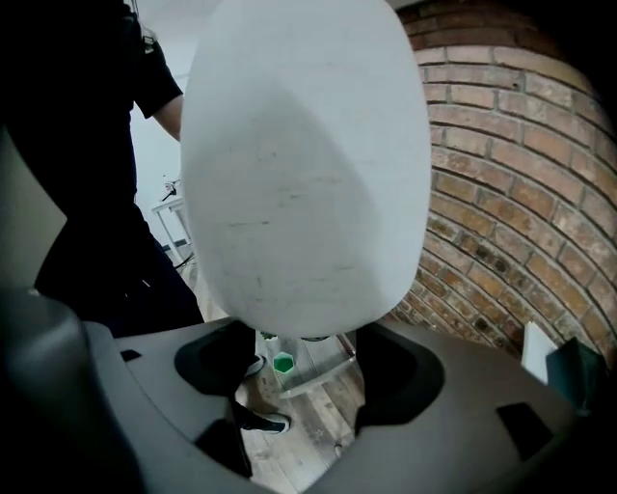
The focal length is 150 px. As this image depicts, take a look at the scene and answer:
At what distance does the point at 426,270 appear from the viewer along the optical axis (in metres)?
0.403

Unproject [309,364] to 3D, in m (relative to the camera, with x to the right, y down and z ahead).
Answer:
(0.015, 0.440, 0.460)

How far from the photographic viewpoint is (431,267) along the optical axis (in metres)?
0.385

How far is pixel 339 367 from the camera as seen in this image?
402 millimetres

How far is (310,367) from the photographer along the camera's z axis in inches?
17.73

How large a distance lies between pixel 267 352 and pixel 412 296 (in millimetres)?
608

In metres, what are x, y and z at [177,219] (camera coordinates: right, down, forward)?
(-1.716, -0.359, 1.579)

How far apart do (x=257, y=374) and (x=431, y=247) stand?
74.2 cm

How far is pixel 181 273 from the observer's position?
53.55 inches

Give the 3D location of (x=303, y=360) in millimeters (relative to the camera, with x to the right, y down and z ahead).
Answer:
(-10, 432, 472)

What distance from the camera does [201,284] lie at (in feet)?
4.076

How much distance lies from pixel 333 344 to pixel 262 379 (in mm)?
300

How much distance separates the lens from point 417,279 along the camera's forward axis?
17.32 inches

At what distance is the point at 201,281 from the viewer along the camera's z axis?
1.274 metres

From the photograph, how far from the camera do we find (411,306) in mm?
488

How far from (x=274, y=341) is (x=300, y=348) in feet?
0.369
